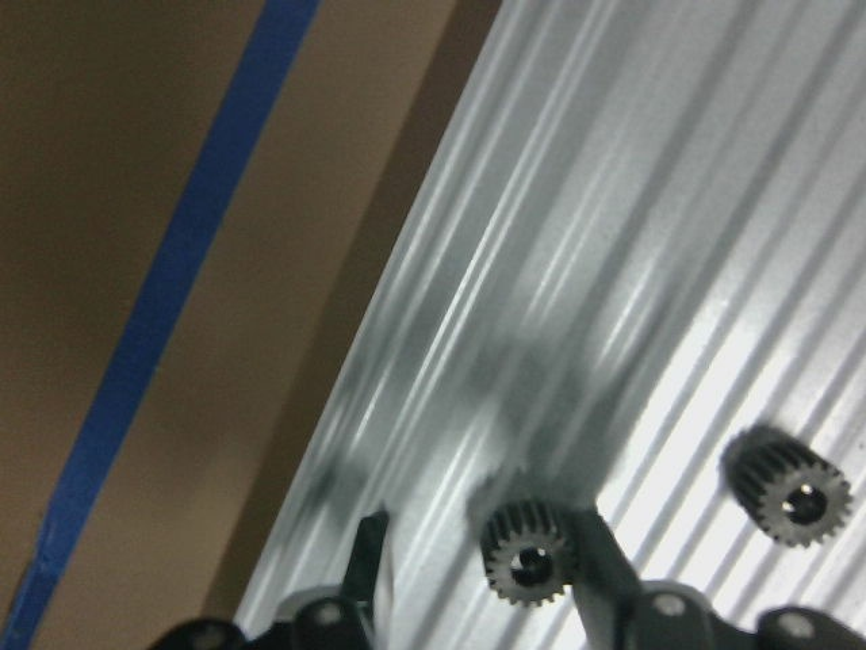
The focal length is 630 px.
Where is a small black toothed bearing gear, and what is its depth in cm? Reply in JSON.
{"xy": [792, 493], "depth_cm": 14.7}
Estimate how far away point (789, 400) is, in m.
0.149
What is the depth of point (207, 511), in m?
0.155
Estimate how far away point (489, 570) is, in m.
0.150
